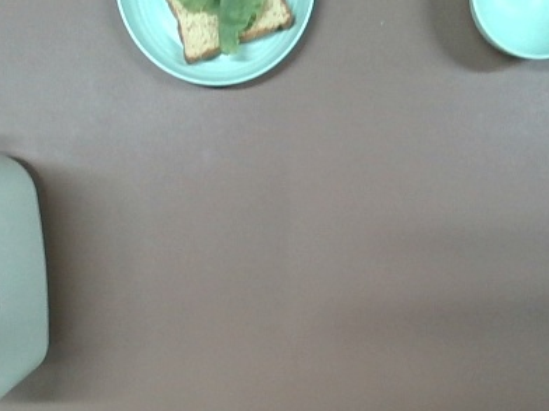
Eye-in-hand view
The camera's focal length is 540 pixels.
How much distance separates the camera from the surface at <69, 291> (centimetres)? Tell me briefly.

The distance from the camera to the surface at <69, 291> is 61.6 centimetres.

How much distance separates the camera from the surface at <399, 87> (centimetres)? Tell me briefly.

The distance from the camera to the surface at <399, 87> is 58.7 centimetres.

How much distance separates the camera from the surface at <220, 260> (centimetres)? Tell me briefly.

The distance from the camera to the surface at <220, 260> is 60.8 centimetres.

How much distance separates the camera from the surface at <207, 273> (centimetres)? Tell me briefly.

The distance from the camera to the surface at <207, 273> is 61.0 centimetres.

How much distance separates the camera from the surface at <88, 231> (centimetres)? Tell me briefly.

The distance from the camera to the surface at <88, 231> is 60.9 centimetres.

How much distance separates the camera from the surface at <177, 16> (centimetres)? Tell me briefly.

The distance from the camera to the surface at <177, 16> is 56.5 centimetres.

